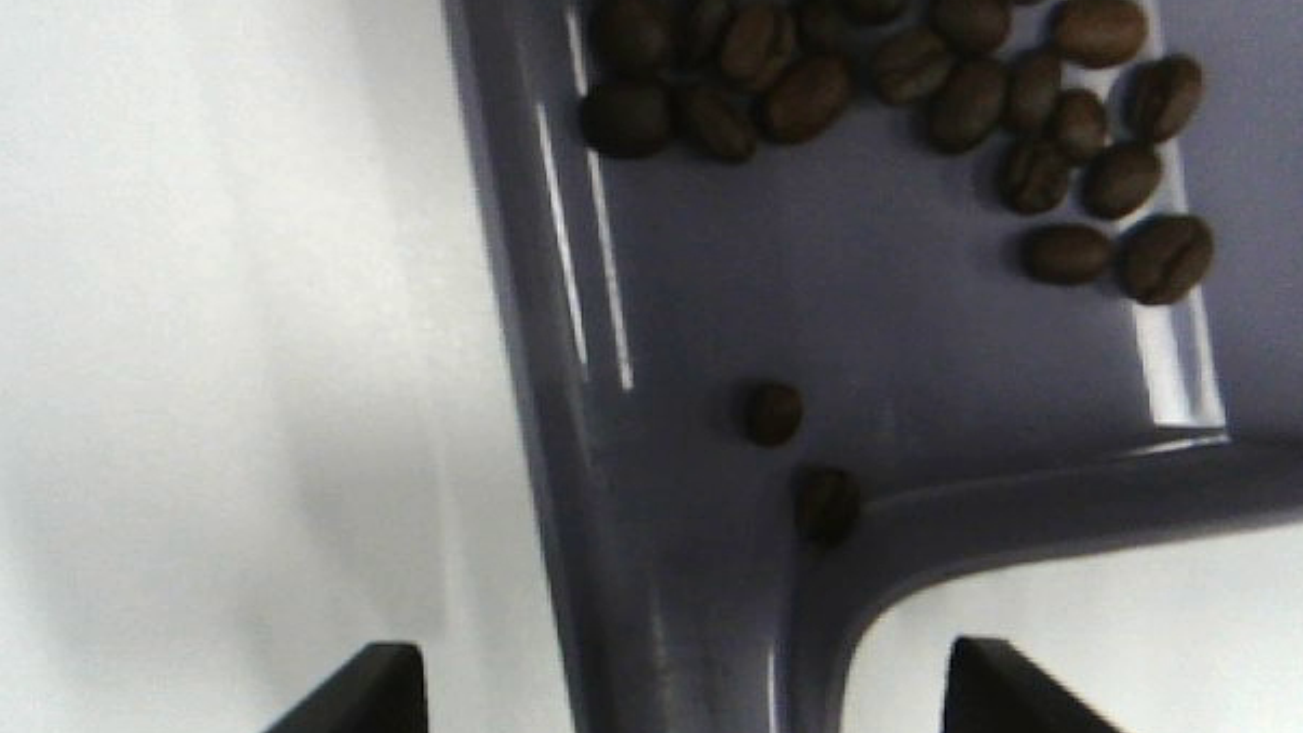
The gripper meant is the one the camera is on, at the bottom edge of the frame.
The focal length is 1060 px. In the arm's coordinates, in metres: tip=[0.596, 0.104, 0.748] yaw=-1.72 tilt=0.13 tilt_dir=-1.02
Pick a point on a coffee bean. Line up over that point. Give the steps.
Coffee bean: at (1170, 251)
Going straight down, the gripper lands at: (665, 640)
Error right in the image: about 0.061 m
Error up in the image: about 0.051 m
Image right, in the arm's axes = (cos(yaw), sin(yaw)) = (cos(-1.72), sin(-1.72)) = (-0.149, -0.989)
Image up, in the arm's axes = (-sin(yaw), cos(yaw)) = (0.989, -0.149)
Move = error right * image right + error up * image up = 0.061 * (-0.149, -0.989) + 0.051 * (0.989, -0.149) = (0.041, -0.068) m
Target = tip + move = (0.596, 0.104) + (0.041, -0.068) = (0.637, 0.036) m
Distance to move = sqrt(0.041^2 + (-0.068)^2) = 0.079 m
Lined up before the move (within 0.02 m)? 0.079 >= 0.02, so no
